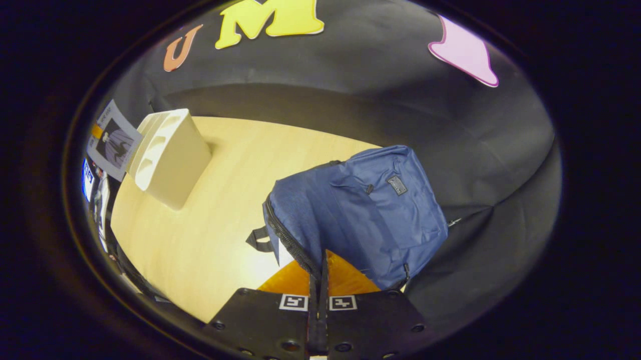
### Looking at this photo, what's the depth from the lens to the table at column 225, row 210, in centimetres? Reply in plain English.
Close to 36.3 cm.

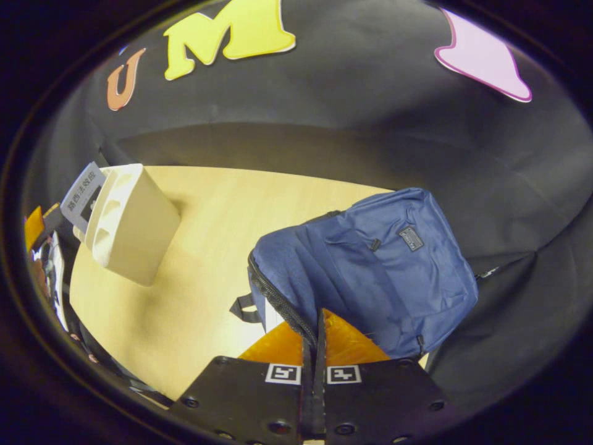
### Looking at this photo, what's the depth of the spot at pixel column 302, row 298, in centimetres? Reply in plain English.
Close to 13.6 cm.

